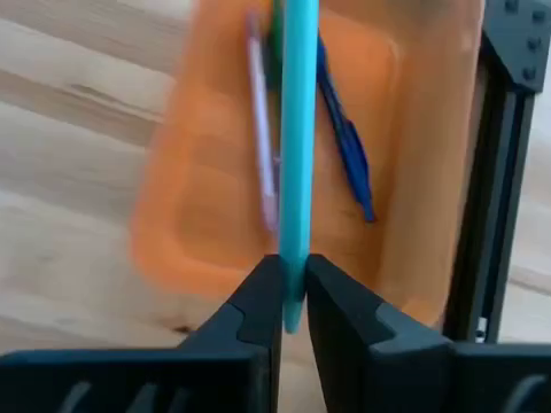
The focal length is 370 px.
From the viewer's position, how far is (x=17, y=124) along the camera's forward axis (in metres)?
0.190

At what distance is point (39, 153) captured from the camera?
0.190m

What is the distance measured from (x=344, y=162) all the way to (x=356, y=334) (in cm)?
16.4

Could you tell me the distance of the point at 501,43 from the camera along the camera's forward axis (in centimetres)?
22.7

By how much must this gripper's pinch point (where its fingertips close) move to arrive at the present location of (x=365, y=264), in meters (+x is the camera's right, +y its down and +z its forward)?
(0.044, 0.014, 0.104)

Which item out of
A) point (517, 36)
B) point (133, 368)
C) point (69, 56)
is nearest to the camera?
point (133, 368)

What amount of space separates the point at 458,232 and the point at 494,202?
2.5 cm

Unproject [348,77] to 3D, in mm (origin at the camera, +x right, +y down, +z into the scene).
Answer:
(45, -79, 230)

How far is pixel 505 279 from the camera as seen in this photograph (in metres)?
0.211

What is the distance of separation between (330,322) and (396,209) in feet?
0.489

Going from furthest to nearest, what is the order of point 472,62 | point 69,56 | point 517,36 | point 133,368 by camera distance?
point 517,36, point 69,56, point 472,62, point 133,368

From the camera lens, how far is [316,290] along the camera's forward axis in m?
0.088

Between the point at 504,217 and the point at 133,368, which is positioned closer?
the point at 133,368

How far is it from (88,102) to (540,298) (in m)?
0.290

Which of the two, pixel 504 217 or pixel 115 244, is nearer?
pixel 115 244

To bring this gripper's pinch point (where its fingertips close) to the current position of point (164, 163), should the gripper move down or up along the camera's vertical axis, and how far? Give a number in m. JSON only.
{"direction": "up", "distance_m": 0.042}

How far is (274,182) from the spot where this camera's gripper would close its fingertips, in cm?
10.7

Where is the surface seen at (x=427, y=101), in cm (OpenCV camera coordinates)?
(8.6, -5.9, 21.3)

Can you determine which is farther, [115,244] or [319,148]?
[319,148]

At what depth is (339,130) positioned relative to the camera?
22.0 cm

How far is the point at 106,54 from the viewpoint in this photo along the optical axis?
0.672 feet

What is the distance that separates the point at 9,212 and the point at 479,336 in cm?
25.6

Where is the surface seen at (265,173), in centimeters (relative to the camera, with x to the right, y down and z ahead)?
(-0.6, -1.8, 21.1)

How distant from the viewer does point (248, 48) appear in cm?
22.1

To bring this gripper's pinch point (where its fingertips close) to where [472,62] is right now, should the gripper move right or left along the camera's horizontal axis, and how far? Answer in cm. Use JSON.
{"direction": "right", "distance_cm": 8.6}

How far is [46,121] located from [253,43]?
0.124 meters

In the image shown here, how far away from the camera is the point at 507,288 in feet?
0.751
